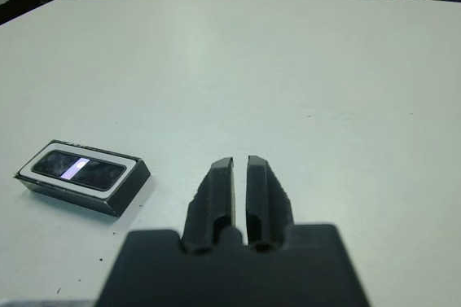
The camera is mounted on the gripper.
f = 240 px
Give me the width of the box at (111,199), please. (Unit: mm) A rough figure will do. Reply in plain English.
Answer:
I'd put it at 52 millimeters.
Estimate depth: the box at (111,199). (Unit: mm) A rough figure will do. Reply in plain English.
Answer:
About 188 millimeters.
